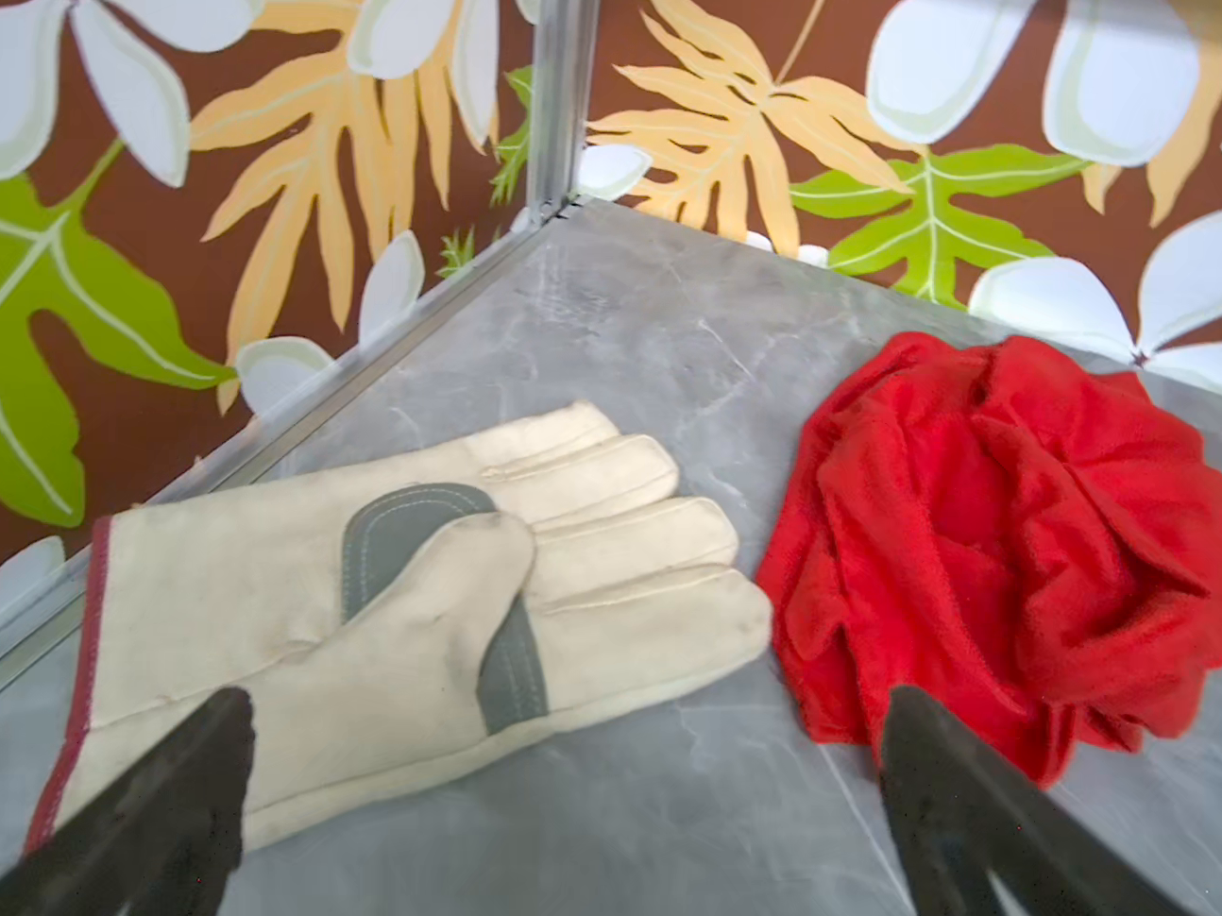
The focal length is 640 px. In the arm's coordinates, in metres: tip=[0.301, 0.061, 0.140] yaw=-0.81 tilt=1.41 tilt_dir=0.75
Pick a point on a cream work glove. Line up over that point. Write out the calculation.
Cream work glove: pixel (408, 593)
Going straight down, the gripper lands: below the image
Error right in the image ≈ -0.046 m
Error up in the image ≈ 0.099 m
Image right, in the arm's axes = (cos(yaw), sin(yaw)) = (cos(-0.81), sin(-0.81)) = (0.689, -0.724)
Image up, in the arm's axes = (-sin(yaw), cos(yaw)) = (0.724, 0.689)
Move = error right × image right + error up × image up = -0.046 × (0.689, -0.724) + 0.099 × (0.724, 0.689) = (0.040, 0.102) m
New position = tip + move = (0.301, 0.061) + (0.040, 0.102) = (0.341, 0.163) m
Distance to move = √(0.040² + 0.102²) = 0.110 m
Lined up to begin with (within 0.02 m)? 0.110 ≥ 0.02, so no
